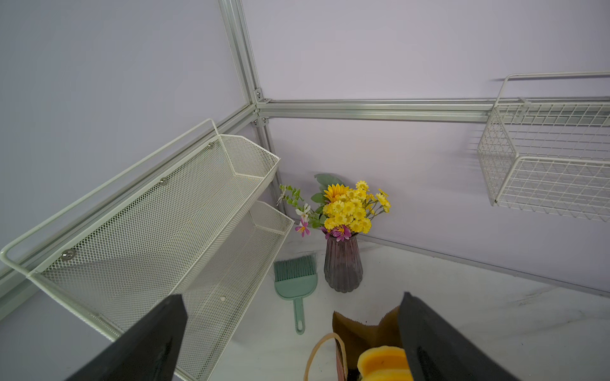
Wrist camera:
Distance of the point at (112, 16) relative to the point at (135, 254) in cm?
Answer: 32.4 centimeters
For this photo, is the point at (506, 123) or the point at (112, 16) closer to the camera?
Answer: the point at (112, 16)
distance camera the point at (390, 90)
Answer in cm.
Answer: 43.5 centimeters
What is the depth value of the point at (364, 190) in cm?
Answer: 40.0 centimeters
